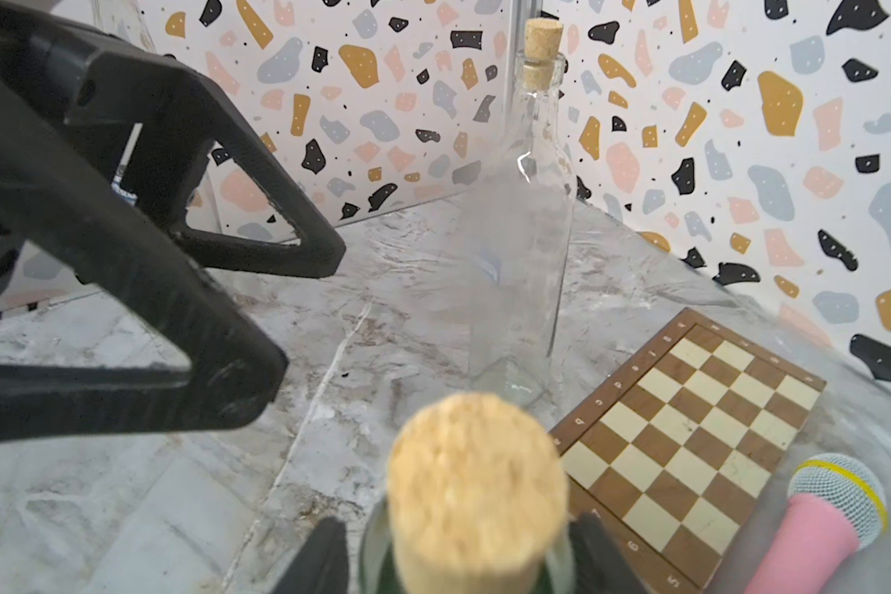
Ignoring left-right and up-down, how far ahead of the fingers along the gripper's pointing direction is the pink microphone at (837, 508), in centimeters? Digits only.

15.7

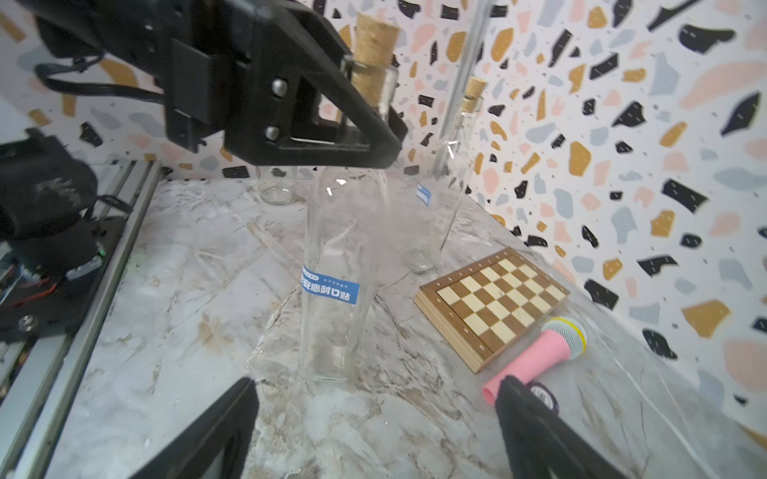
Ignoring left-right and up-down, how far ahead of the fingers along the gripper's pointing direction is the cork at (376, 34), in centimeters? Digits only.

8.2

